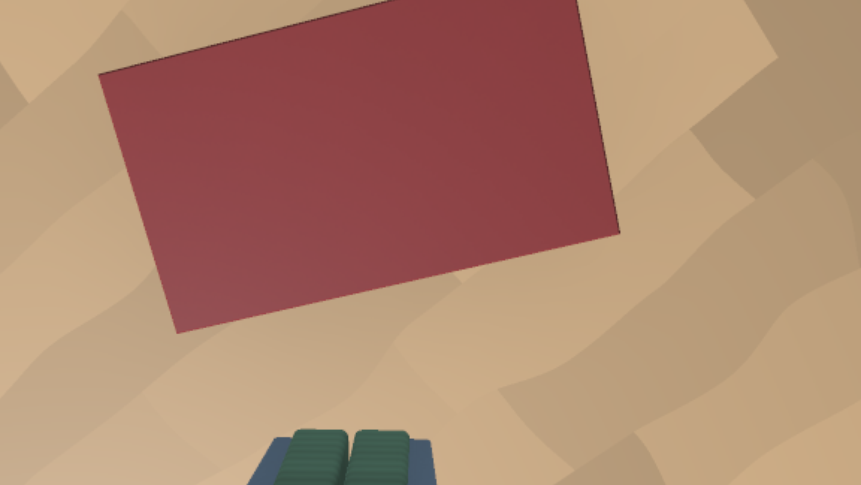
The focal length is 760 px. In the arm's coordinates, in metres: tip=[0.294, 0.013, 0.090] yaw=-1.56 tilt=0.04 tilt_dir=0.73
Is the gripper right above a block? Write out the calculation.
Block: at (366, 147)
Where the gripper would land: (390, 329)
Gap right in the image: about -0.002 m
Gap up in the image: about 0.044 m
Image right, in the arm's axes = (cos(yaw), sin(yaw)) = (cos(-1.56), sin(-1.56)) = (0.011, -1.000)
Image up, in the arm's axes = (-sin(yaw), cos(yaw)) = (1.000, 0.011)
Move = gap right * image right + gap up * image up = -0.002 * (0.011, -1.000) + 0.044 * (1.000, 0.011) = (0.044, 0.002) m
Target = tip + move = (0.294, 0.013) + (0.044, 0.002) = (0.338, 0.015) m
Distance to move = sqrt(0.044^2 + 0.002^2) = 0.044 m
Lined up (within 0.02 m)? 0.044 >= 0.02, so no
